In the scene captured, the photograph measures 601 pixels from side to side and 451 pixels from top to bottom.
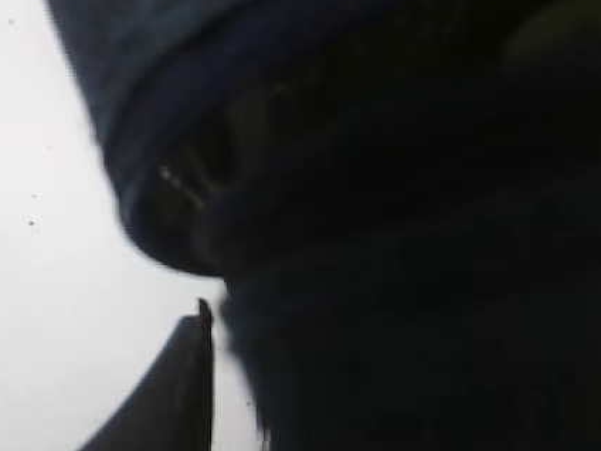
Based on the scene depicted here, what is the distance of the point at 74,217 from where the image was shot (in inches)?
7.67

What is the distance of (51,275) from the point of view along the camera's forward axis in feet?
0.616

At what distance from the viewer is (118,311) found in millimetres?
183

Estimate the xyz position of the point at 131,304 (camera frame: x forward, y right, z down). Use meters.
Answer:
(0.184, -0.045, 0.021)

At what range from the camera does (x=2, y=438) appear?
170 millimetres

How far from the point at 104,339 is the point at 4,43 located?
0.356 feet

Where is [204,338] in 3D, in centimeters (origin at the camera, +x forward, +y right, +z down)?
(10.5, -1.5, 1.7)

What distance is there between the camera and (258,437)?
0.169m

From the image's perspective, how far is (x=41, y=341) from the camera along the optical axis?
7.10 inches

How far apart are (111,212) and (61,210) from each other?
0.015 metres

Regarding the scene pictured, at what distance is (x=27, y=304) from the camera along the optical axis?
0.185 metres

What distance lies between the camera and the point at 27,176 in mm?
201

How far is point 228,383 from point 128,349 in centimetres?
2.8

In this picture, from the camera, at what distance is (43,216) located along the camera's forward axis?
195 mm

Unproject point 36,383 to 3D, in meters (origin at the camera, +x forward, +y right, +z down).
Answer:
(0.176, -0.068, 0.041)
